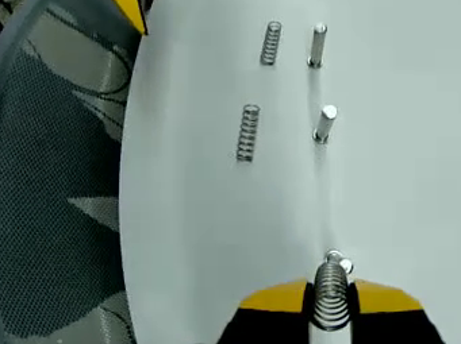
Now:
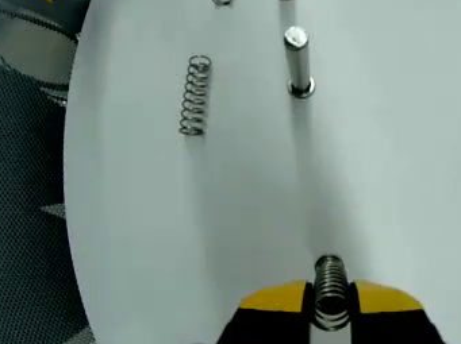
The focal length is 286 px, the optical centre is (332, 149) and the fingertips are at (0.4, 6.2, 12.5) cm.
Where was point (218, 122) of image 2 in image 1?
[262, 155]
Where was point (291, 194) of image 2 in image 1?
[310, 217]
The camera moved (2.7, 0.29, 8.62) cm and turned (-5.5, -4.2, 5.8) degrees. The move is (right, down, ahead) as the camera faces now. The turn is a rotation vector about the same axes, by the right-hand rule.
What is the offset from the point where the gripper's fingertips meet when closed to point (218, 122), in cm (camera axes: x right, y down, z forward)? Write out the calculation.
Match in image 1: (262, 155)
Lens distortion: too large to triangulate
Estimated depth ≈ 16.9 cm
Right of the camera ≈ -7.2 cm
Down from the camera ≈ -1.7 cm
Offset = (right, down, depth) - fingertips = (-7.2, -1.7, 16.9) - (0.4, 6.2, 12.5) = (-7.6, -7.9, 4.4) cm
Between the fingers? no
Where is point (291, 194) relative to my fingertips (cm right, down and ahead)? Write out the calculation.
Match in image 1: (310, 217)
Lens distortion: small
With the camera's turn undone = (310, 217) rotated by (5.5, 4.2, -5.8) degrees = (337, 189)
Disparity in x = 337 - 291 = 46 px
Pixels from centre = 337 - 332 = 5 px
Depth = (focal length * move right - pixels from centre * move ahead) / disparity = (286 * 2.7 - 5 * 8.62) / 46 = (772.2 - 43.1) / 46 = 729.1 / 46 = 15.8 cm
Right of the camera = (x - centre x) * depth / focal length = (291 - 332) * 15.8 / 286 = -2.3 cm
Down from the camera = (y - centre y) * depth / focal length = (194 - 149) * 15.8 / 286 = 2.5 cm
Offset = (right, down, depth) - fingertips = (-2.3, 2.5, 15.8) - (0.4, 6.2, 12.5) = (-2.7, -3.7, 3.3) cm
Between the fingers? no
